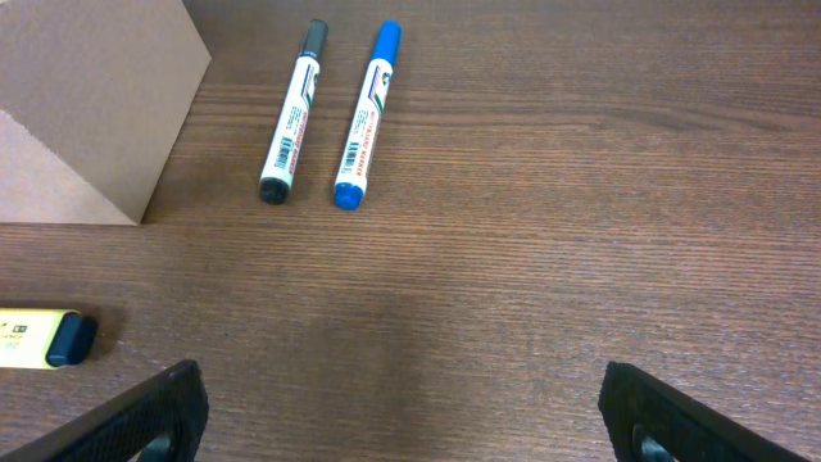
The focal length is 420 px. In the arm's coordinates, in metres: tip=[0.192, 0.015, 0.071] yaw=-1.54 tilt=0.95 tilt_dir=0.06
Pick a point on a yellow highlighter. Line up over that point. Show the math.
Yellow highlighter: pixel (46, 335)
Where the gripper would land: (416, 418)
Gap right in the image ≈ -0.159 m
Gap up in the image ≈ 0.031 m
Image right, in the arm's axes = (cos(yaw), sin(yaw)) = (cos(-1.54), sin(-1.54)) = (0.031, -1.000)
Image up, in the arm's axes = (-sin(yaw), cos(yaw)) = (1.000, 0.031)
Move = gap right * image right + gap up * image up = -0.159 * (0.031, -1.000) + 0.031 * (1.000, 0.031) = (0.026, 0.160) m
New position = tip + move = (0.192, 0.015) + (0.026, 0.160) = (0.218, 0.175) m
Distance to move = sqrt(0.026^2 + 0.160^2) = 0.162 m
Lined up before the move (within 0.02 m)? 0.162 >= 0.02, so no
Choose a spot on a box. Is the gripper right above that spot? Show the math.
Box: pixel (104, 58)
Where the gripper would land: (416, 418)
Gap right in the image ≈ -0.142 m
Gap up in the image ≈ 0.146 m
Image right, in the arm's axes = (cos(yaw), sin(yaw)) = (cos(-1.54), sin(-1.54)) = (0.031, -1.000)
Image up, in the arm's axes = (-sin(yaw), cos(yaw)) = (1.000, 0.031)
Move = gap right * image right + gap up * image up = -0.142 * (0.031, -1.000) + 0.146 * (1.000, 0.031) = (0.142, 0.147) m
New position = tip + move = (0.192, 0.015) + (0.142, 0.147) = (0.334, 0.162) m
Distance to move = sqrt(0.142^2 + 0.147^2) = 0.204 m
Lined up (within 0.02 m)? 0.204 >= 0.02, so no
